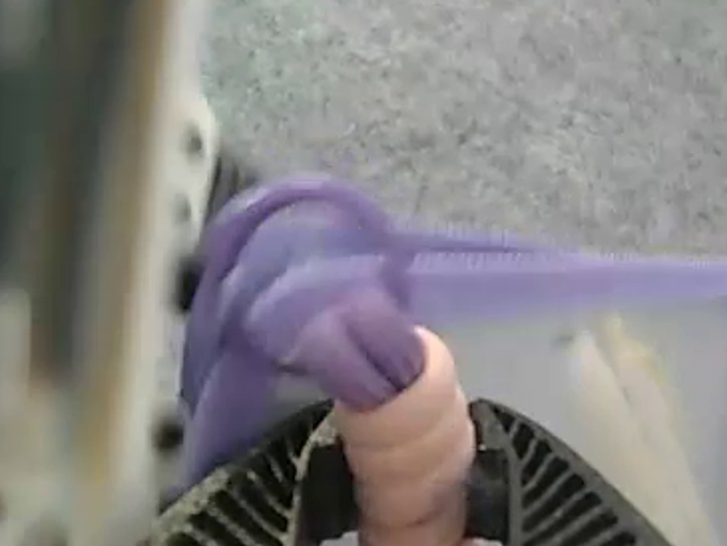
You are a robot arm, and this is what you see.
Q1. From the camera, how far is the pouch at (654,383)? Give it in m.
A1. 0.305

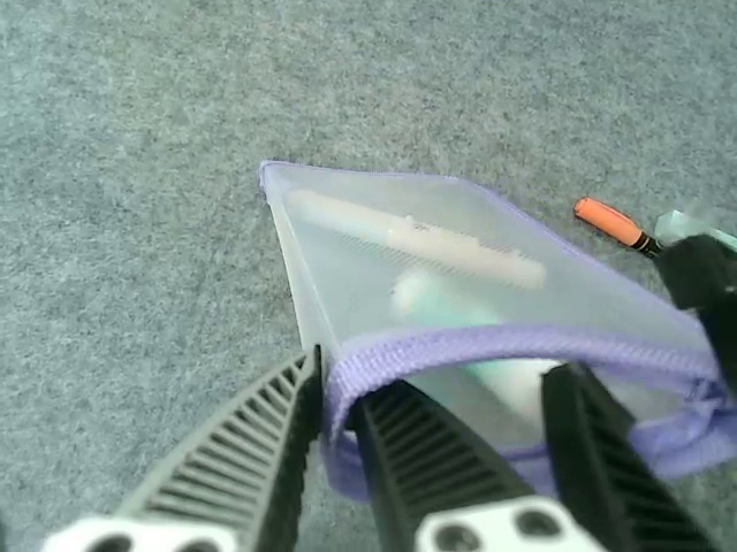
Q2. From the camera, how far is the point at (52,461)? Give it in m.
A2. 0.249

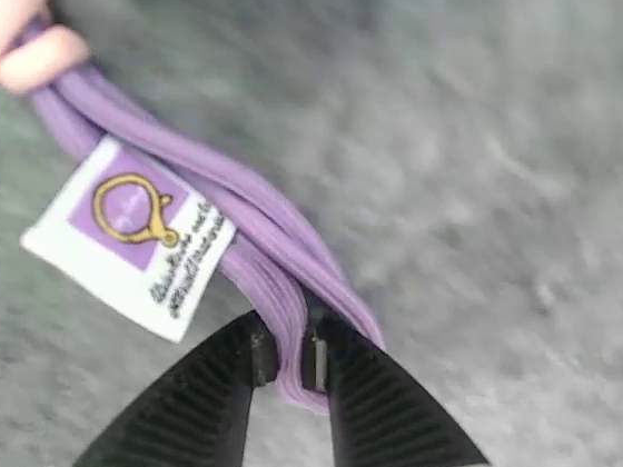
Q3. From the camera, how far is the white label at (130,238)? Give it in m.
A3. 0.096

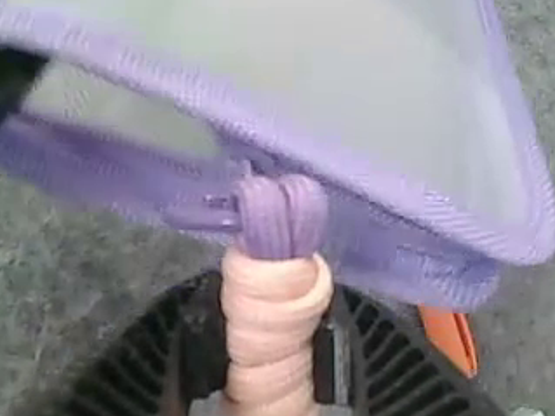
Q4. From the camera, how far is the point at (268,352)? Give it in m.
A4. 0.121

